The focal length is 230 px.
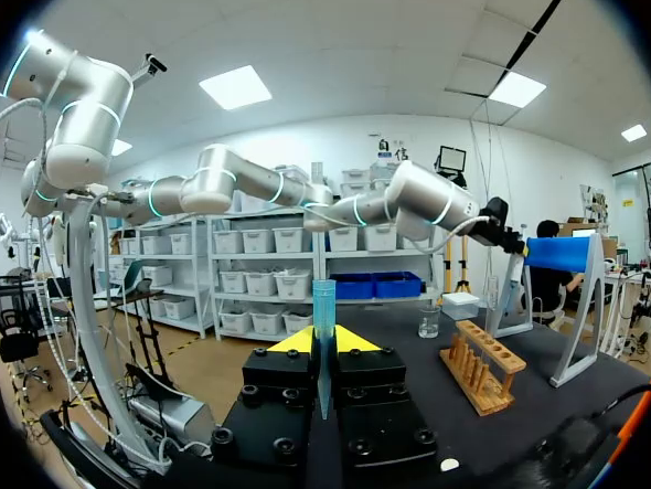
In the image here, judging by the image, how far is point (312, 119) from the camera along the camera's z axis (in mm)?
2677

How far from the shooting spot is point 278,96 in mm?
2149

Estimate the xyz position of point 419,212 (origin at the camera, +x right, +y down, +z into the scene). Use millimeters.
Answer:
(187, -63, 432)

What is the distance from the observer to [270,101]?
7.280ft

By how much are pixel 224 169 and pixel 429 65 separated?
216.0 centimetres

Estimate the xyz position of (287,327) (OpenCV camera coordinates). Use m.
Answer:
(-0.377, 0.819, 2.186)

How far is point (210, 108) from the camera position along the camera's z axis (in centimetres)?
216.3

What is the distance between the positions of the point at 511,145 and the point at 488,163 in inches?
25.29

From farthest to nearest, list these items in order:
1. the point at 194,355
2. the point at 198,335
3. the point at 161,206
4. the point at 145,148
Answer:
the point at 145,148 → the point at 198,335 → the point at 194,355 → the point at 161,206

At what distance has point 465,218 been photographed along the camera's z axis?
1.321 ft

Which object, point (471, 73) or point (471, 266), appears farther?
point (471, 266)

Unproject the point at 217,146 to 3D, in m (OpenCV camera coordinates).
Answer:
(-0.289, -0.264, 0.539)

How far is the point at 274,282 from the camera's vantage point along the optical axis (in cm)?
221.2

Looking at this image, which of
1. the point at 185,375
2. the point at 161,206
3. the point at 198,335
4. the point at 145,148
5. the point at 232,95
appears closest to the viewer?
the point at 161,206

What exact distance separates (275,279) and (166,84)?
2.36 metres

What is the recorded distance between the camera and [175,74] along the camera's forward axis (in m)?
1.41

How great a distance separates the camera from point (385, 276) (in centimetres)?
239.8

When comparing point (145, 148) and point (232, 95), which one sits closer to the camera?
point (232, 95)

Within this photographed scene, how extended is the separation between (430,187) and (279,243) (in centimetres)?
188.2

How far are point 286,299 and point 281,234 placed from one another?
1.991ft

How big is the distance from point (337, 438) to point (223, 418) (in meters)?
1.26

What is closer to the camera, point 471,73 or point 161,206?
point 161,206

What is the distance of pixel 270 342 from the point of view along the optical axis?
225.7cm
